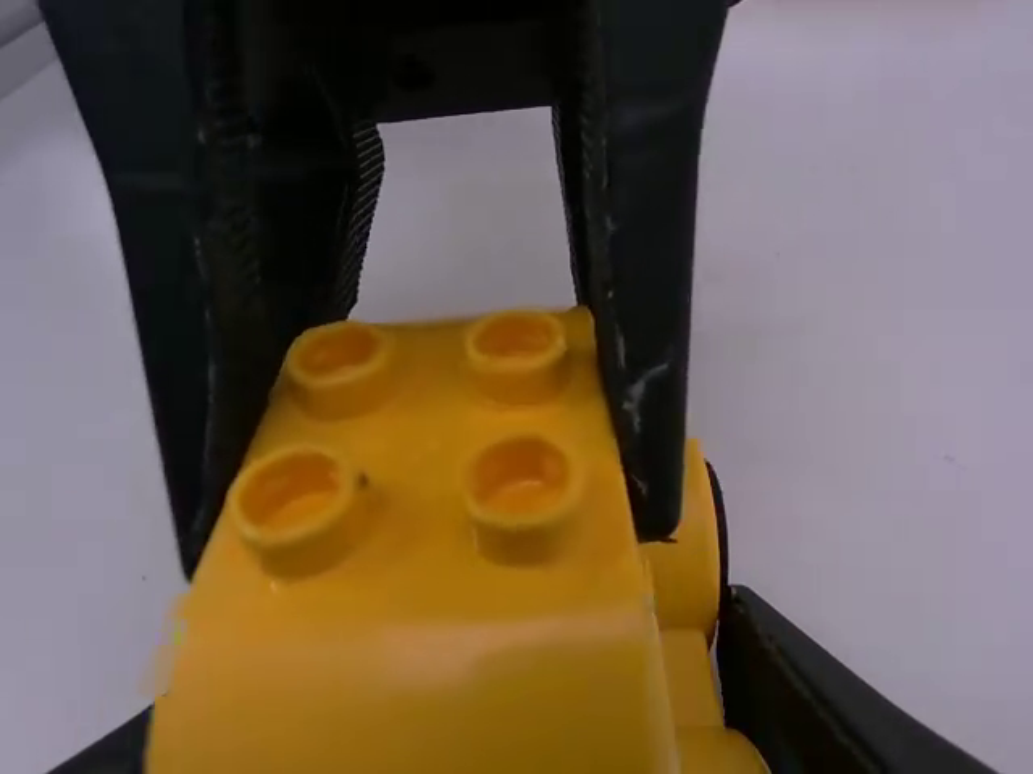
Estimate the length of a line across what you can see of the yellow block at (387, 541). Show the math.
Real size ≈ 3.3 cm
Edges: (210, 541), (635, 541)
Size in the image = 635 - 210 = 425 px
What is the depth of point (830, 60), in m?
0.280
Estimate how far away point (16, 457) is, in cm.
14.2
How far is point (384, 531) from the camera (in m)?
0.049
